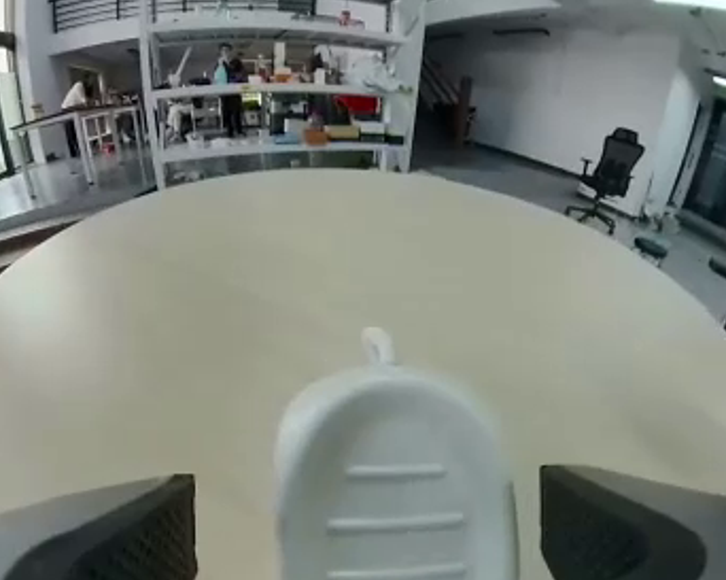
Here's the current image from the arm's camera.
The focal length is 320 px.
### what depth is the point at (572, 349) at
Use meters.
0.26

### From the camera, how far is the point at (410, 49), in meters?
2.23

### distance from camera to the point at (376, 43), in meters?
2.24

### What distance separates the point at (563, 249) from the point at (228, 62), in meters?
2.24

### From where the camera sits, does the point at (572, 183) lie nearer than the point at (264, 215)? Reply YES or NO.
NO

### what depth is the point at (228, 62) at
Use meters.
1.75

